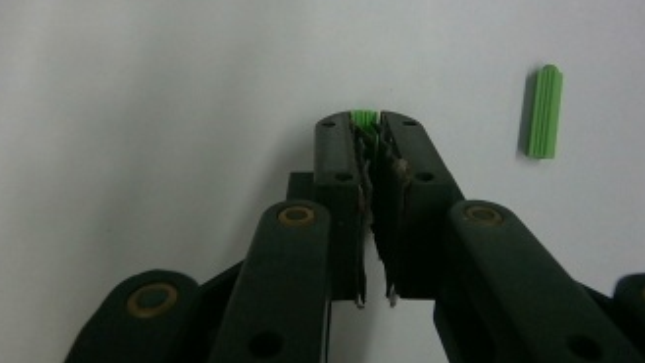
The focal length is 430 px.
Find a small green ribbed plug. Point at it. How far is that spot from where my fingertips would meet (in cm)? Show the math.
Where the fingertips would meet: pixel (361, 163), depth ≈ 11.4 cm
Small green ribbed plug: pixel (549, 77), depth ≈ 11.9 cm
Forward = object depth - fingertip depth = 11.9 - 11.4 = 0.5 cm
Right of the fingertips ≈ 5.3 cm
Down from the fingertips ≈ -2.4 cm
Total distance = sqrt(forward^2 + right^2 + down^2) = sqrt(0.5^2 + 5.3^2 + (-2.4)^2) = 5.8 cm
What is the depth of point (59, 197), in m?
0.113
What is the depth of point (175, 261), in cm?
11.4
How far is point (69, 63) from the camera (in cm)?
11.6
